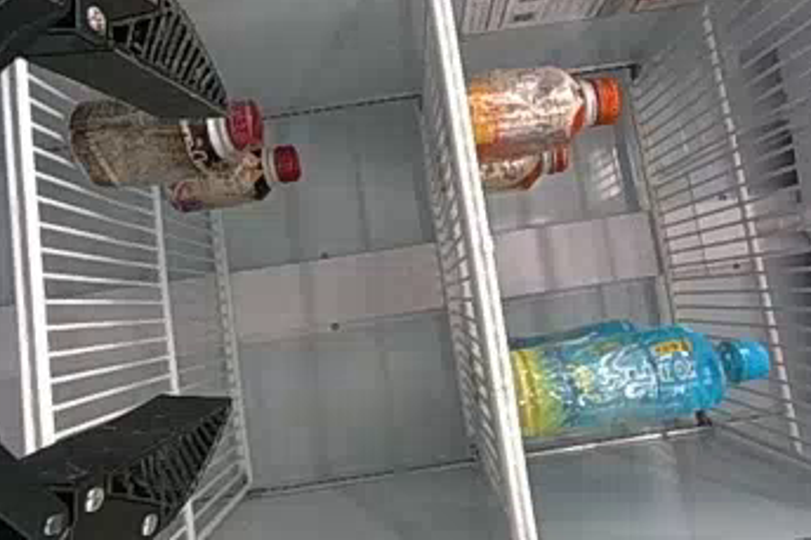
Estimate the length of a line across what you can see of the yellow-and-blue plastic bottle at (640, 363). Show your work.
True span ≈ 6.8 cm
Opposite edges: (635, 328), (649, 421)
Span in pixels = √((649 - 635)² + (421 - 328)²) = 94 px
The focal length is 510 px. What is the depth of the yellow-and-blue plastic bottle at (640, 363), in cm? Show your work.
Distance = focal length · true span / span in pixels = 510 · 6.8 / 94 = 36.9 cm
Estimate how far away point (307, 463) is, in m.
0.64
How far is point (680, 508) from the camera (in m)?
0.42
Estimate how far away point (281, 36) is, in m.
0.48
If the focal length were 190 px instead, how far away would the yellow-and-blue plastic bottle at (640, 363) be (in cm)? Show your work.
Distance = focal length · true span / span in pixels = 190 · 6.8 / 94 = 13.7 cm
